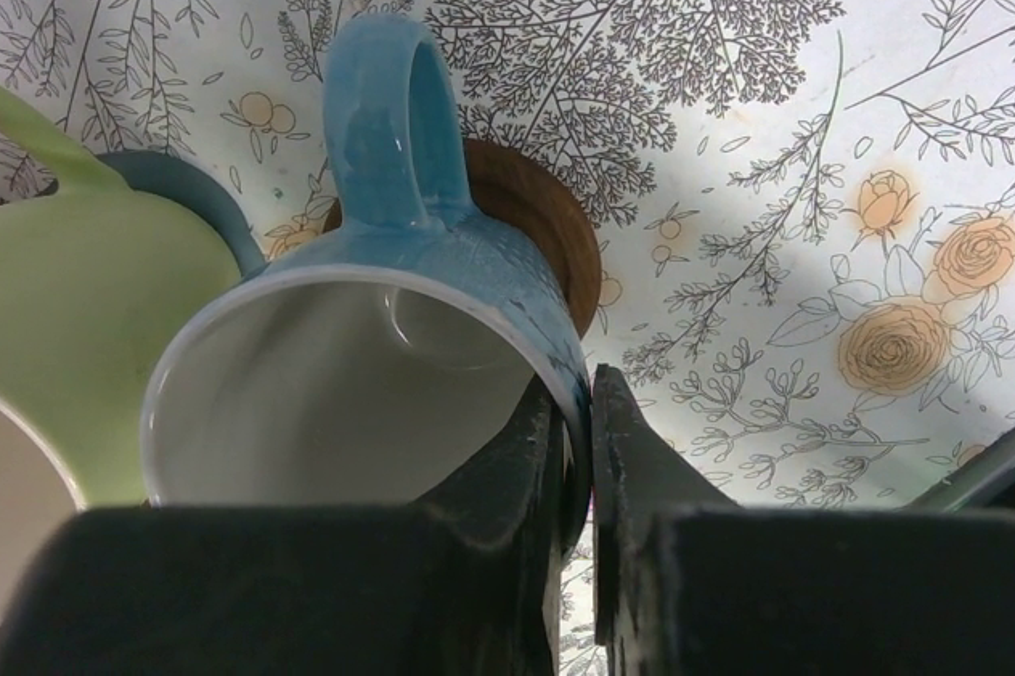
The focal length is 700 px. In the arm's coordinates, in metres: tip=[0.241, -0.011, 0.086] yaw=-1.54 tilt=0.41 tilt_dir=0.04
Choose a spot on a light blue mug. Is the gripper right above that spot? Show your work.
Light blue mug: at (342, 378)
Where the gripper would land: (582, 247)
Offset right in the image ≈ -0.059 m
Offset up in the image ≈ -0.012 m
Image right, in the arm's axes = (cos(yaw), sin(yaw)) = (cos(-1.54), sin(-1.54)) = (0.031, -1.000)
Image up, in the arm's axes = (-sin(yaw), cos(yaw)) = (1.000, 0.031)
Move = offset right × image right + offset up × image up = -0.059 × (0.031, -1.000) + (-0.012) × (1.000, 0.031) = (-0.014, 0.059) m
Goal = tip + move = (0.241, -0.011) + (-0.014, 0.059) = (0.227, 0.048) m
Distance to move = √((-0.014)² + 0.059²) = 0.061 m
Lined up (within 0.02 m)? 0.061 ≥ 0.02, so no
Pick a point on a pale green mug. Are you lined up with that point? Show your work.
Pale green mug: at (53, 286)
Where the gripper would land: (582, 247)
Offset right in the image ≈ -0.114 m
Offset up in the image ≈ 0.019 m (measured in the arm's xy plane; from this camera angle, the point appears below the landing spot)
Image right, in the arm's axes = (cos(yaw), sin(yaw)) = (cos(-1.54), sin(-1.54)) = (0.031, -1.000)
Image up, in the arm's axes = (-sin(yaw), cos(yaw)) = (1.000, 0.031)
Move = offset right × image right + offset up × image up = -0.114 × (0.031, -1.000) + 0.019 × (1.000, 0.031) = (0.015, 0.115) m
Goal = tip + move = (0.241, -0.011) + (0.015, 0.115) = (0.256, 0.104) m
Distance to move = √(0.015² + 0.115²) = 0.116 m
Lined up (within 0.02 m)? 0.116 ≥ 0.02, so no
